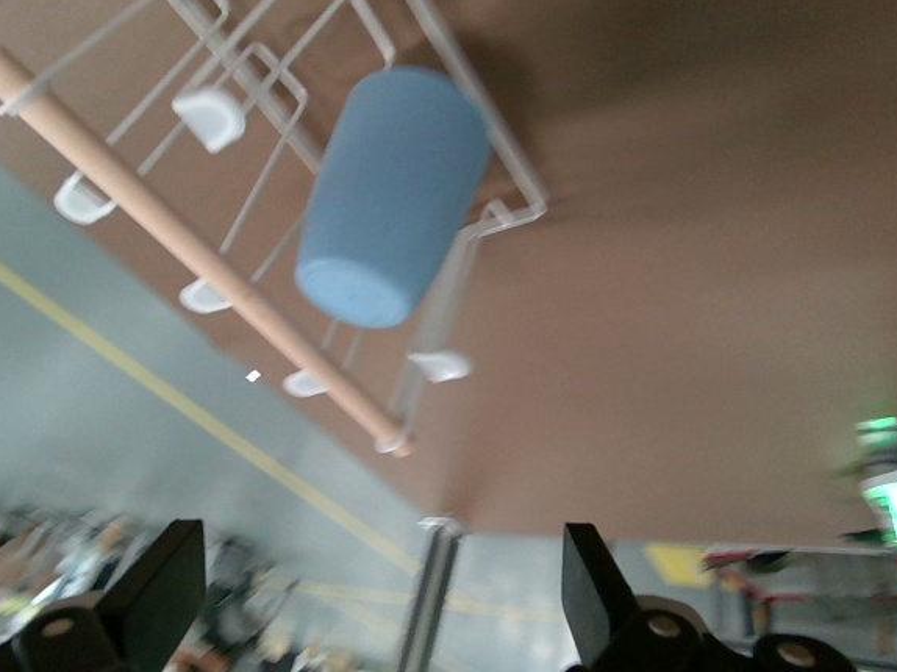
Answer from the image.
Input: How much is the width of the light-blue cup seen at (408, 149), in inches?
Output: Around 2.9 inches across.
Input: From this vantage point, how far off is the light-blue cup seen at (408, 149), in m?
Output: The depth is 0.286 metres.
